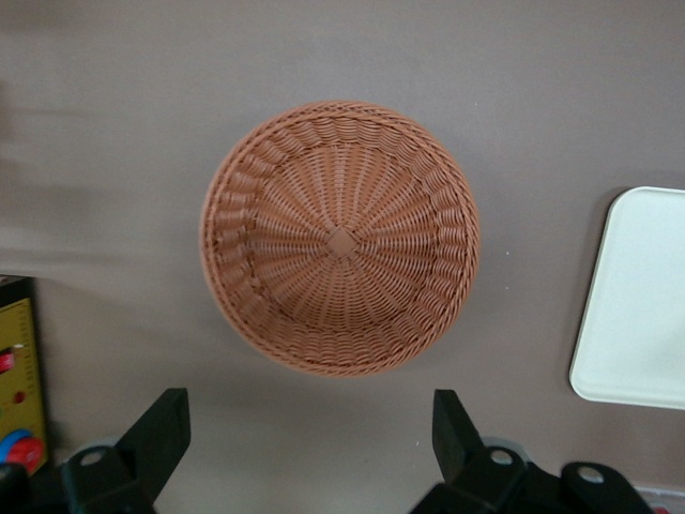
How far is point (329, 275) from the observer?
0.493 metres

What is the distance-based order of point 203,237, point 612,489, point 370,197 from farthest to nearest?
1. point 370,197
2. point 203,237
3. point 612,489

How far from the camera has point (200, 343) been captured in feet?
1.736

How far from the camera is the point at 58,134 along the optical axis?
0.474 m

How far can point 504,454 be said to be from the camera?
0.339 feet

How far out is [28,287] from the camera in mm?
510

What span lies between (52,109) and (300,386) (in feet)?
1.433

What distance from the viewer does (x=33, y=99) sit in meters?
0.466

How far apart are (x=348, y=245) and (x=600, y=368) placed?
356 millimetres

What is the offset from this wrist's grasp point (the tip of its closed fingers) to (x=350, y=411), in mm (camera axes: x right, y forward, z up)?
(19, 383, -144)

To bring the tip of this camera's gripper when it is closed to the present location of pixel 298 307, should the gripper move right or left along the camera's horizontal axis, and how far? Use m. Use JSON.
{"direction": "left", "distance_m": 0.045}

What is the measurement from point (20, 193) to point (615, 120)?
0.689m

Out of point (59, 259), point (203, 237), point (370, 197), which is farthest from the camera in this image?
point (59, 259)

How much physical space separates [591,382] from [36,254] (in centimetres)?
71.1

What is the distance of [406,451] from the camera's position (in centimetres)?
55.8

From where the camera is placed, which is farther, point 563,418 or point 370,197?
point 563,418

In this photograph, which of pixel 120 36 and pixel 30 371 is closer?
pixel 120 36

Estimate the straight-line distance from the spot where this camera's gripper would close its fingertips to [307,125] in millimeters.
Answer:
323

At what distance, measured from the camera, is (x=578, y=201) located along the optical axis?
47.6cm

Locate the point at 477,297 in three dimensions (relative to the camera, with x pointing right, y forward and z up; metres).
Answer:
(0.161, 0.505, -0.042)

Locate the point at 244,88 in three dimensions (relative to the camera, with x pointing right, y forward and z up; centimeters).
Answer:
(-11.1, 45.7, 19.3)

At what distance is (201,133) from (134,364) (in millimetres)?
309

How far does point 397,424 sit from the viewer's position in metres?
0.549

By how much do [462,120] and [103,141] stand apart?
1.343 ft

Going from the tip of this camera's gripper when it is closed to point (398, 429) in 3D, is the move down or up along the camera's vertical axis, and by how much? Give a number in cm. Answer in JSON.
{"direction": "down", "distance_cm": 17.0}

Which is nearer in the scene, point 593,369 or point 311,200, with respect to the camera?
point 311,200

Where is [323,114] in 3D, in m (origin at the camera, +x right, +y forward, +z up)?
(-0.021, 0.406, 0.146)
